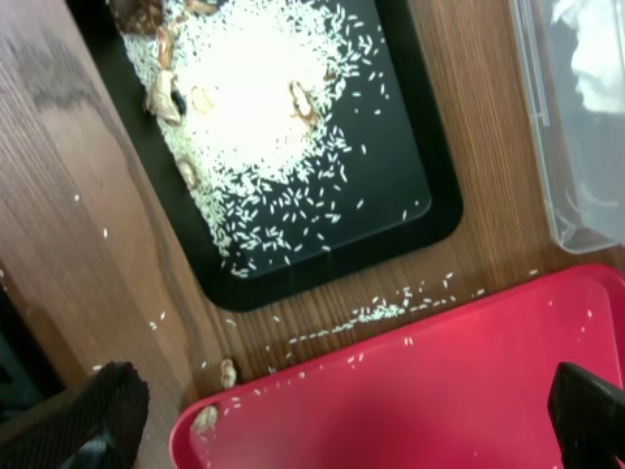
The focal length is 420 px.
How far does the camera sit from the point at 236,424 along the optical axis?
0.365m

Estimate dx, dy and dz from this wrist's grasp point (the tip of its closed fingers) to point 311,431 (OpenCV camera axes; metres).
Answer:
(-0.007, 0.139, 0.275)

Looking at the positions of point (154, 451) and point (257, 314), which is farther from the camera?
point (154, 451)

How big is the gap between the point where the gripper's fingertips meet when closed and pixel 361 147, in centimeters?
23.7

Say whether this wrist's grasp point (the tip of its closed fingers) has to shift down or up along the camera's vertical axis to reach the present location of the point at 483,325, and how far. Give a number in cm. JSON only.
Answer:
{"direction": "down", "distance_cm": 4.3}

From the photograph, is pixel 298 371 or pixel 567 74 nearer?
pixel 567 74

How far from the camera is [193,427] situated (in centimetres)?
36.4

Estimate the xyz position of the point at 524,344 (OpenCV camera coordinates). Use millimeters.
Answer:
(185, 96, 354)

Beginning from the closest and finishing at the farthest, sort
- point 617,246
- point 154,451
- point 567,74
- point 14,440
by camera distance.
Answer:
1. point 14,440
2. point 567,74
3. point 617,246
4. point 154,451

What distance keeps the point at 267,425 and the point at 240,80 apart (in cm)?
28.0

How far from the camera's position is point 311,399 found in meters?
0.362

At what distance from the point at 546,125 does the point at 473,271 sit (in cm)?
12.6

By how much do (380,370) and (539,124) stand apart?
236mm

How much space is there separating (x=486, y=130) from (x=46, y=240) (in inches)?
13.20

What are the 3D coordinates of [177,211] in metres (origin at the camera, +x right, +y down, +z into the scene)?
(-0.093, -0.016, 0.304)

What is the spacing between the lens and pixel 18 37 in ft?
0.949

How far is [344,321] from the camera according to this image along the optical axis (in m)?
0.345

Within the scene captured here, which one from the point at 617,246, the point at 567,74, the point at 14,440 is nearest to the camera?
the point at 14,440

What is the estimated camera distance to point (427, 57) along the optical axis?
0.297 m

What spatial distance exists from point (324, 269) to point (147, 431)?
209mm

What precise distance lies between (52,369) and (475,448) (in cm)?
36.3

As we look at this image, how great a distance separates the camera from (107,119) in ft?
0.992

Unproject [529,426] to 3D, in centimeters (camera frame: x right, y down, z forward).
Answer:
(20.2, 17.9, 37.6)

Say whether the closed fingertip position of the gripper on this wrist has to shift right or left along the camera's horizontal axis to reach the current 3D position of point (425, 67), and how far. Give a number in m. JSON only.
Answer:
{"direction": "right", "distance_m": 0.068}

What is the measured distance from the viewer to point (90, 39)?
0.268 m

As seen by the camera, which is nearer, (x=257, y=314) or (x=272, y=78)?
(x=272, y=78)

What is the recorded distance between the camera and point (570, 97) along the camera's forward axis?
0.290 metres
